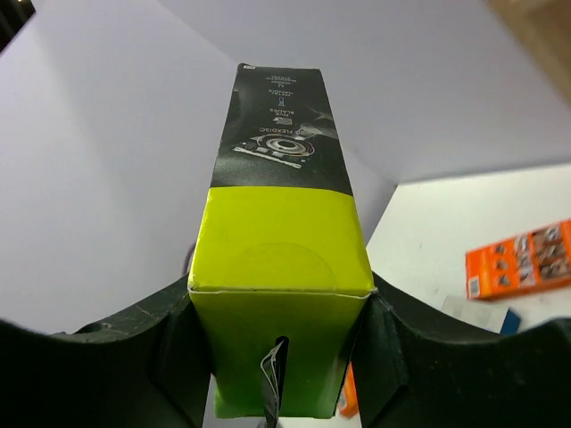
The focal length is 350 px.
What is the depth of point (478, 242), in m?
0.67
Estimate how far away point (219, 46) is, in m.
0.85
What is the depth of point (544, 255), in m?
0.52
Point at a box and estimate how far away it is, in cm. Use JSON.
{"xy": [280, 269], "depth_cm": 9.9}
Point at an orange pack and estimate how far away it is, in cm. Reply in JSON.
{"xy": [526, 263], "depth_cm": 53.8}
